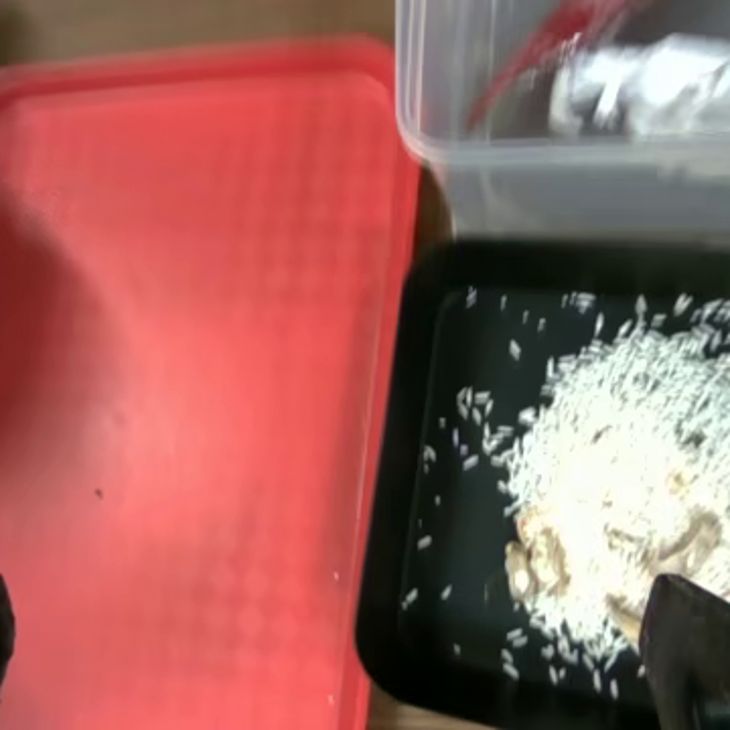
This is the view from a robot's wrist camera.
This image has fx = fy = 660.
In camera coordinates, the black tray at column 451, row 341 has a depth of 0.31 meters.
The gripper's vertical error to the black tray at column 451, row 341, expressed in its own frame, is 0.05 meters down.
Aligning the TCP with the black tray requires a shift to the right.
